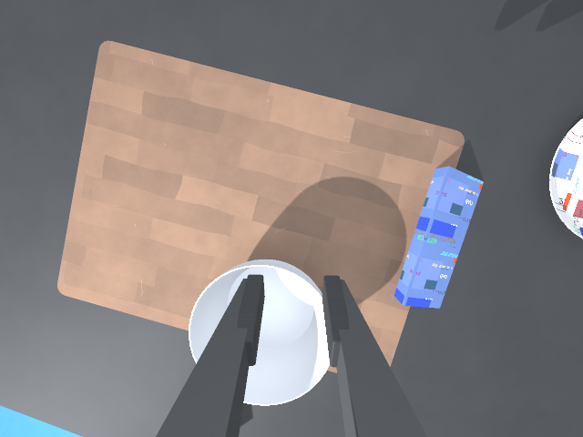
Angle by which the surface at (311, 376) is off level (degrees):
86
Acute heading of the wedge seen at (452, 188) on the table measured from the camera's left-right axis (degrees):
75
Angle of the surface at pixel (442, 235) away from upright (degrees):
64
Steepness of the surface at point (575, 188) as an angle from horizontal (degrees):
0
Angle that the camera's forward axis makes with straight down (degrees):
6
